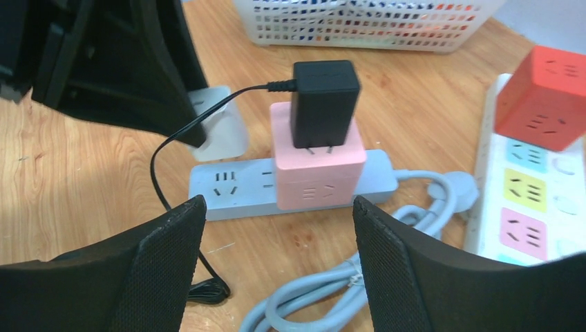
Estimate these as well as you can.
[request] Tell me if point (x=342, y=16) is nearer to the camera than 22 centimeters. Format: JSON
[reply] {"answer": false}
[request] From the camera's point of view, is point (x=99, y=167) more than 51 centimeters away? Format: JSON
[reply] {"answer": false}
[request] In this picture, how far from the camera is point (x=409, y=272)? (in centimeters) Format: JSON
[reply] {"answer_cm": 7.9}
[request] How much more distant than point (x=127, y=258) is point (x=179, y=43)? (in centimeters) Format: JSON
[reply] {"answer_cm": 8.8}
